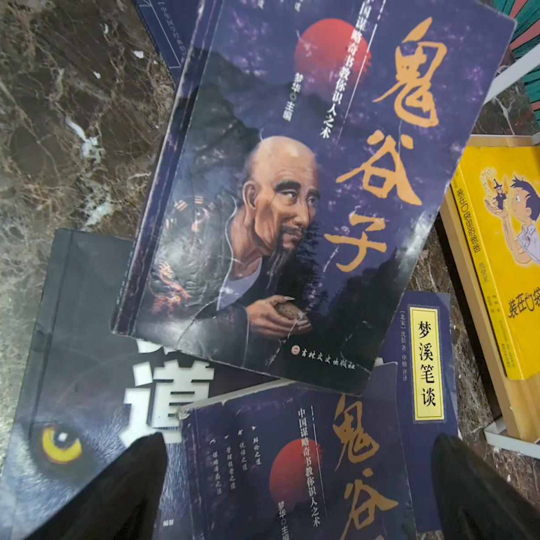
1. fingers to the top navy book at (328, 102) how far
Distance from the fingertips to the top navy book at (328, 102): 14.8 cm.
2. In tool terms, how much left/right and up/down until the tool tip points at the yellow book at (502, 192)?
Centering the claw on the yellow book at (502, 192) means moving it 21.4 cm to the right and 2.3 cm up.
3. How far should I advance the hand so its fingertips are level with the yellow book at (502, 192)?
Moving straight along its axis, the tool tip reaches the level of the yellow book at (502, 192) after 25.0 cm.
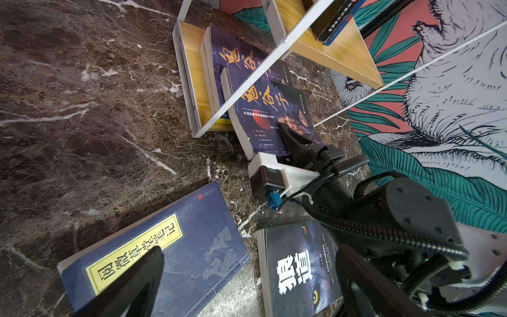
4. fingers to the purple book at (233, 52) how far
Distance from the fingertips to the purple book at (233, 52): 30.1 cm.
5. How far should I advance the hand so its fingertips are level with the navy book at (192, 229)?
Moving straight along its axis, the tool tip reaches the level of the navy book at (192, 229) after 11.7 cm.
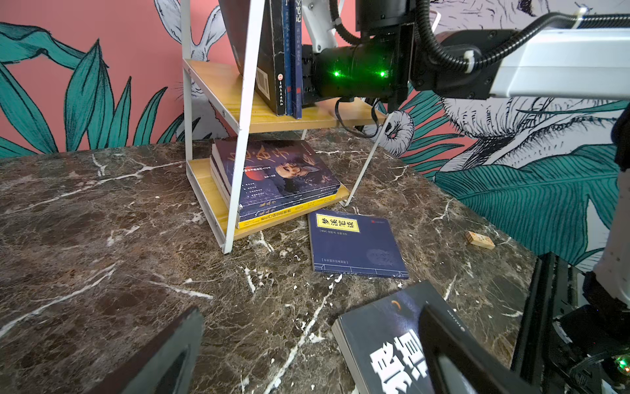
6. fingers to the navy book at (353, 242) how far
Distance from the fingertips to the navy book at (353, 242): 35.4 cm.
7. How far should I advance the hand so its fingertips are level with the black wolf-eye book at (270, 86)?
Moving straight along its axis, the tool tip reaches the level of the black wolf-eye book at (270, 86) after 22.1 cm.
